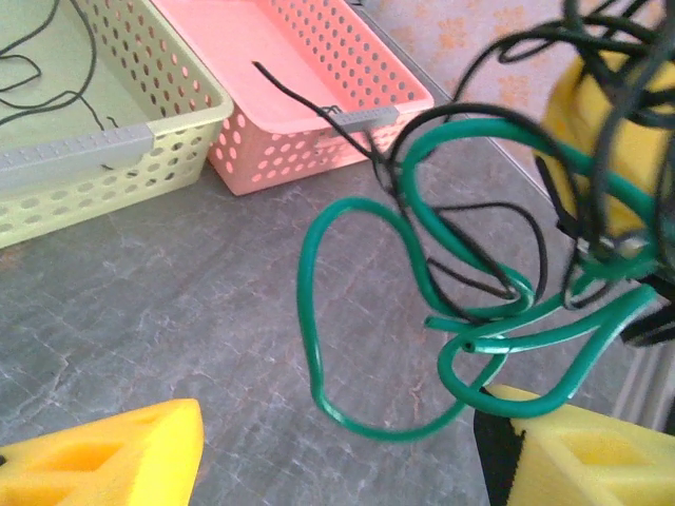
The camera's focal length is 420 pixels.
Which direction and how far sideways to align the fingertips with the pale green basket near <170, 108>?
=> Roughly 129 millimeters to the left for the pale green basket near <170, 108>.
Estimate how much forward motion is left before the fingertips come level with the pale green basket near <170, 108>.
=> 262 millimeters along the approach axis.
